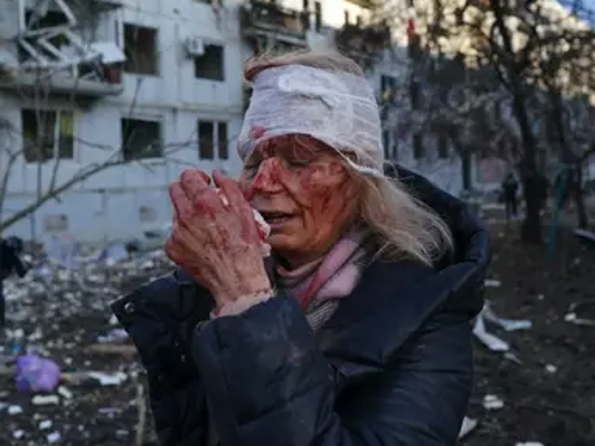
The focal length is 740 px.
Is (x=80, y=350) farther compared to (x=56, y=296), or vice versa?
(x=56, y=296)

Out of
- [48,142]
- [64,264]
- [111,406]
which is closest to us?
[111,406]

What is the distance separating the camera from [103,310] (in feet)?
32.2

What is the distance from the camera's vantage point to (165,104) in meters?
6.06

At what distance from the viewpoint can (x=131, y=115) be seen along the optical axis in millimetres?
6251

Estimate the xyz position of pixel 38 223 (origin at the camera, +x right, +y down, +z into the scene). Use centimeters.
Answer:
(-565, 0, 1635)

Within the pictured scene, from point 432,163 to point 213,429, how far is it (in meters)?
17.8

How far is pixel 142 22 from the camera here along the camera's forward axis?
202 inches

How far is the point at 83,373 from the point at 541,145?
1286 cm

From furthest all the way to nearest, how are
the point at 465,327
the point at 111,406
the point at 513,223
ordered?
1. the point at 513,223
2. the point at 111,406
3. the point at 465,327

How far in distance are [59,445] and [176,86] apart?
265 cm

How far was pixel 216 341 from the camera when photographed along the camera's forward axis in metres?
1.15

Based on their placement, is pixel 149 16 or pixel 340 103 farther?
pixel 149 16

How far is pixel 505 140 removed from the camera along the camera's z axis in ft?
54.8

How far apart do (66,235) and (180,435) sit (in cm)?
1432

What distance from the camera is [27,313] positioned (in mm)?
9503

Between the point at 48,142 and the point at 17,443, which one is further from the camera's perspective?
the point at 48,142

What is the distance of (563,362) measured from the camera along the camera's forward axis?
7401mm

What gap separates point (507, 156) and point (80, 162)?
957 cm

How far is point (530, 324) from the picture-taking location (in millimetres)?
8859

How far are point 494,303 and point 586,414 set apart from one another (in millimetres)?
4427

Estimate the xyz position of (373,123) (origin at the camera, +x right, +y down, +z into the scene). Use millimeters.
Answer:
(161, -210, 1564)

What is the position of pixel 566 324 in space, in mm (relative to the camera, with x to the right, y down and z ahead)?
(3272, 1229, 8898)
